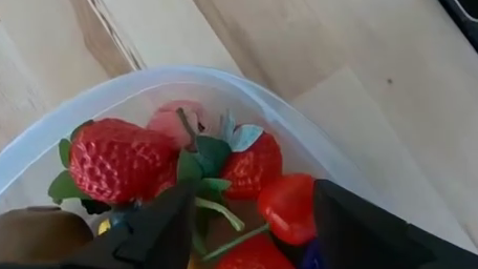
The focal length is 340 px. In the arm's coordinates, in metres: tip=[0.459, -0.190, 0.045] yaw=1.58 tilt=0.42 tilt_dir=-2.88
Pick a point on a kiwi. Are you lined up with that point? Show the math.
Kiwi: at (24, 240)
Spot straight below the gripper: (262, 193)
Offset right in the picture ≈ -0.086 m
Offset up in the picture ≈ -0.017 m
Picture right, in the arm's axes = (cos(yaw), sin(yaw)) = (cos(1.58), sin(1.58)) = (-0.009, 1.000)
Picture up, in the arm's axes = (-sin(yaw), cos(yaw)) = (-1.000, -0.009)
Move = offset right × picture right + offset up × picture up = -0.086 × (-0.009, 1.000) + (-0.017) × (-1.000, -0.009) = (0.018, -0.086) m
Goal = tip + move = (0.459, -0.190) + (0.018, -0.086) = (0.477, -0.276) m
Distance to move = √(0.018² + (-0.086)²) = 0.088 m
Lined up (within 0.02 m)? 0.088 ≥ 0.02, so no
